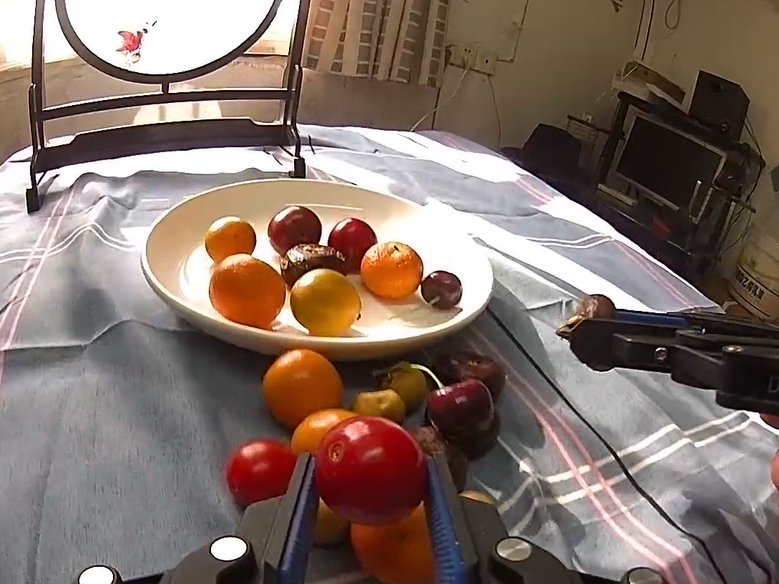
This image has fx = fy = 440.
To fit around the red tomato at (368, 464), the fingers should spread 0.029 metres.
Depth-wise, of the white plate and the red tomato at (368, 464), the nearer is the red tomato.
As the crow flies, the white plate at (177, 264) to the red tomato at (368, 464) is 0.248 metres.
